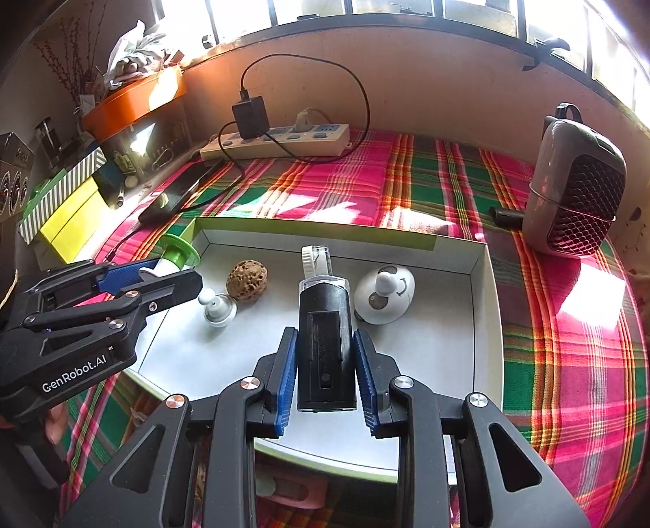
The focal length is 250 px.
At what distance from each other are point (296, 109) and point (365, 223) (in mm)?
324

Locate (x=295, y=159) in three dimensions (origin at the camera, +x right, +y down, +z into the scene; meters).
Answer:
(-0.040, -0.161, 0.329)

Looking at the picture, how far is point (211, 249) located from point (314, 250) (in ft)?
0.381

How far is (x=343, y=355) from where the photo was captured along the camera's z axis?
10.2cm

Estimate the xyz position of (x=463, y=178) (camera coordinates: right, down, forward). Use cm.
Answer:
(17.6, -11.8, 26.3)

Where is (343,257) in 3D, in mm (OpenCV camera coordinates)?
(16, -11, 194)

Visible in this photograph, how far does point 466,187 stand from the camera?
0.823 ft

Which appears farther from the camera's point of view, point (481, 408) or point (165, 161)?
point (165, 161)

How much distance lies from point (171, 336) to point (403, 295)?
17.6cm

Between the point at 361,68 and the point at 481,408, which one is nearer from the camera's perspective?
the point at 481,408

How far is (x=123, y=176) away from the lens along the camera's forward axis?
409 mm

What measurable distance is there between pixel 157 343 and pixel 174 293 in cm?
8.4

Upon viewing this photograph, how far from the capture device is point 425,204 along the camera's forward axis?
0.771 feet

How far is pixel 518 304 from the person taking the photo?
0.495 feet

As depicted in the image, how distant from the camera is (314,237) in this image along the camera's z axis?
187mm

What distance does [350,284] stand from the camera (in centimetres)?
18.0

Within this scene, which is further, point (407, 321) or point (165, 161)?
point (165, 161)

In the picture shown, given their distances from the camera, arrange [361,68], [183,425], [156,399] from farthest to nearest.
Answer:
[361,68], [156,399], [183,425]

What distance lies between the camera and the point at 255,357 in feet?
0.506

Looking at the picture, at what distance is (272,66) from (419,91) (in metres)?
0.262

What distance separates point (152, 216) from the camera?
0.897ft

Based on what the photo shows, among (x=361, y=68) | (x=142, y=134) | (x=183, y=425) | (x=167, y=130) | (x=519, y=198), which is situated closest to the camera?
(x=183, y=425)

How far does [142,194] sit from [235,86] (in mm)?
283
